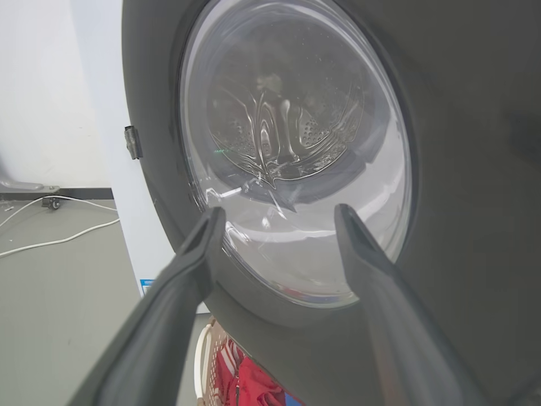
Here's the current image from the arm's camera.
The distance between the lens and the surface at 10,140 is 39.3 inches.
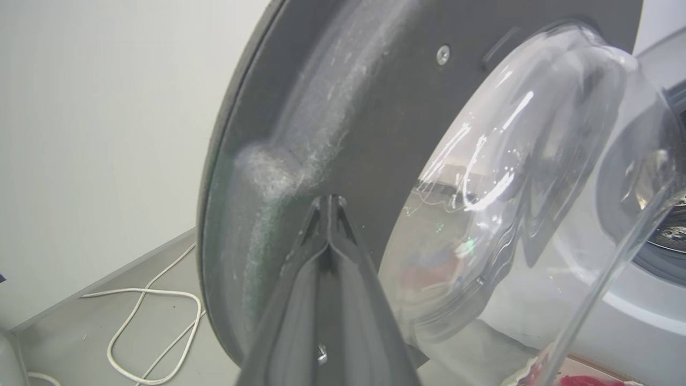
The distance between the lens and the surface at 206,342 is 24.3 inches.
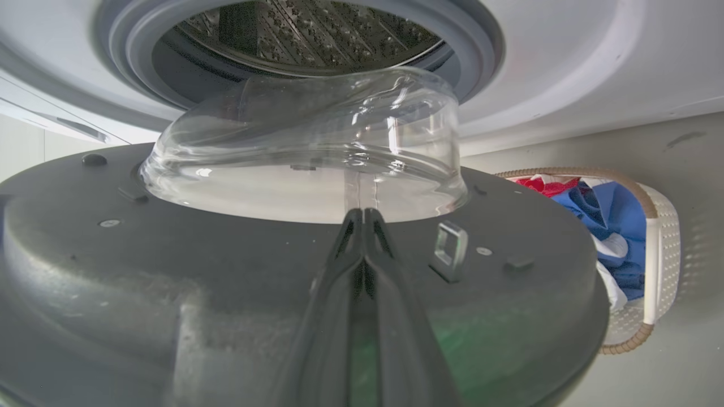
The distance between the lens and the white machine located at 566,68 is 9.0 inches.
